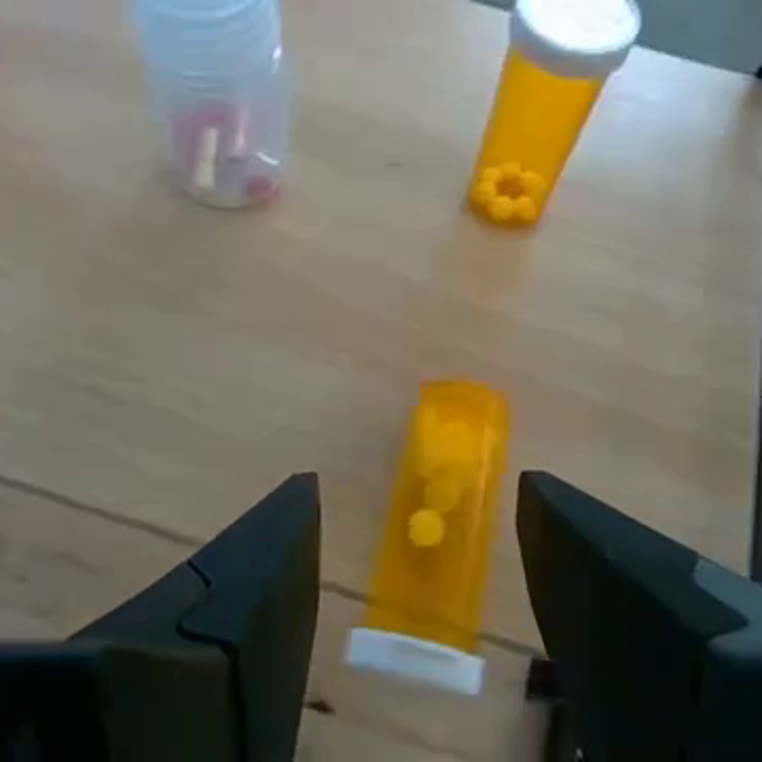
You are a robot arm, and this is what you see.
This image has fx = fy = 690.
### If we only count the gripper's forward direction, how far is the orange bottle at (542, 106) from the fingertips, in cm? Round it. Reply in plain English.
7 cm ahead.

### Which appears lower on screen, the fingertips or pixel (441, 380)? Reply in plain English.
The fingertips are lower in the photo.

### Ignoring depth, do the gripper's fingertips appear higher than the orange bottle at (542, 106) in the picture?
No.

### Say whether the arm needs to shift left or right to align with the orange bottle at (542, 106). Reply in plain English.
That's right.

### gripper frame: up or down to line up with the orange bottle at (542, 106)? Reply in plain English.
It's up in the gripper's frame.

